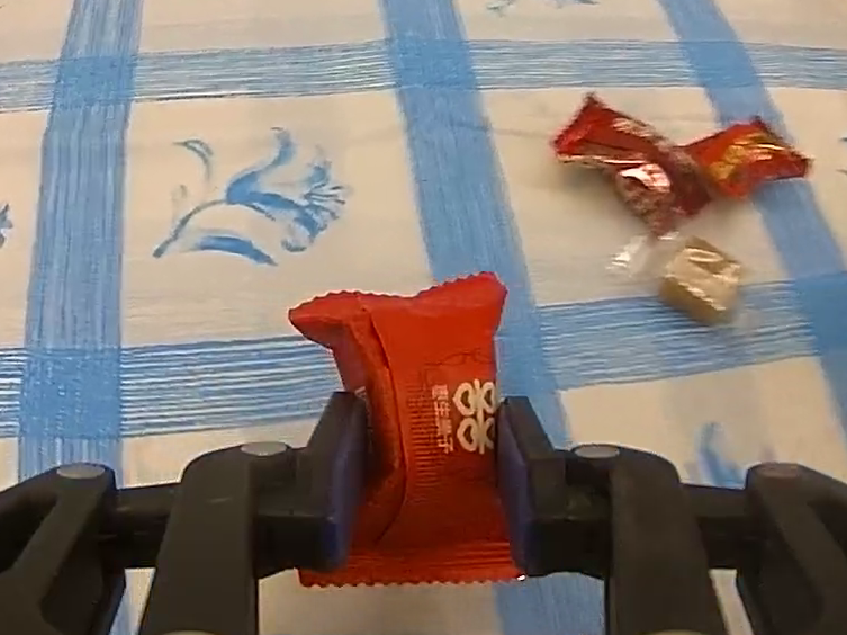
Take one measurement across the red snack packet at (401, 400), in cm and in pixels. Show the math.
Real size ~ 5.5 cm
Edges: (396, 296), (411, 582)
Size in pixels = sqrt((411 - 396)**2 + (582 - 296)**2) = 286 px
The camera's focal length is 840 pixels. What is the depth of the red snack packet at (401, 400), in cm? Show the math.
Distance = focal length * real size / size in pixels = 840 * 5.5 / 286 = 16.2 cm
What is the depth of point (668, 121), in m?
0.295
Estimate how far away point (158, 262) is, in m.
0.235
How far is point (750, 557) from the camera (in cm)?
8.8
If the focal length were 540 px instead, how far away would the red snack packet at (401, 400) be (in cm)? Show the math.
Distance = focal length * real size / size in pixels = 540 * 5.5 / 286 = 10.4 cm
